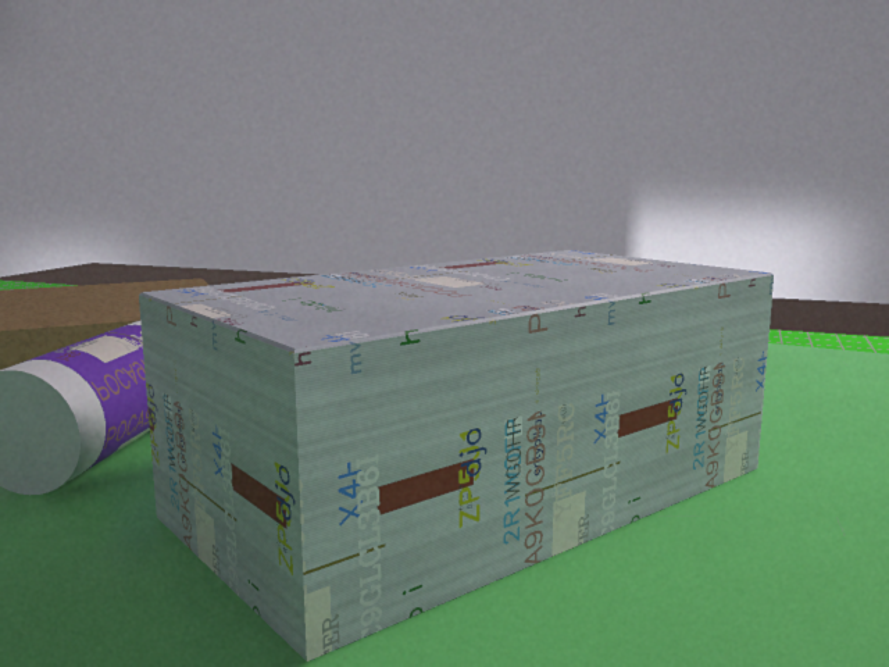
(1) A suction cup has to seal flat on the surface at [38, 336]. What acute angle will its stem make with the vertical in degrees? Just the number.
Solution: 90
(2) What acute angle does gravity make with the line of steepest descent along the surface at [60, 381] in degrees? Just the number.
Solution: 53
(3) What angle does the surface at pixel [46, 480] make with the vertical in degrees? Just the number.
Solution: 0
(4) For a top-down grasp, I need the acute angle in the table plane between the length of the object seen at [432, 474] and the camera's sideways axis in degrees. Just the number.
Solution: 39
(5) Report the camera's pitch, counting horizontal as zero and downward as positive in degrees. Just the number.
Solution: 12
